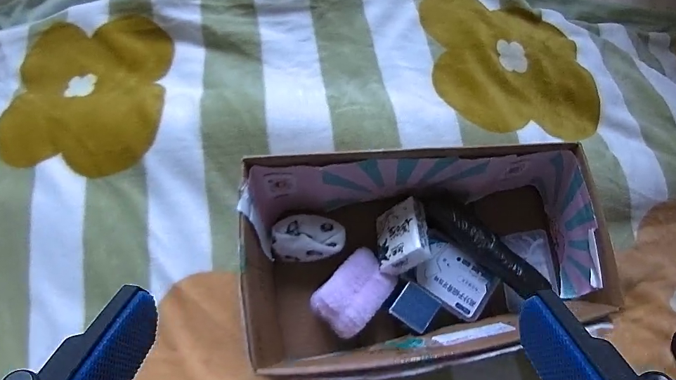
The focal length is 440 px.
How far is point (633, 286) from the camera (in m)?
0.426
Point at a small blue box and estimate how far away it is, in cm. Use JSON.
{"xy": [414, 308], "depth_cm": 37.2}
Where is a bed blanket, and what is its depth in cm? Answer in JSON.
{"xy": [115, 173], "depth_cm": 42.1}
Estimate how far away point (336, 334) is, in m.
0.387
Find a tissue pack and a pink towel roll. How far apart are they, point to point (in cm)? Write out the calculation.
Tissue pack: at (402, 236), depth ≈ 38.5 cm
Pink towel roll: at (351, 293), depth ≈ 37.0 cm
Difference in the image plane ≈ 6.7 cm
Depth difference = 38.5 − 37.0 = 1.5 cm
Straight-line distance = √(difference in the image plane² + depth difference²) = √(6.7² + 1.5²) = 6.9 cm
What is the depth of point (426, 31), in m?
0.550
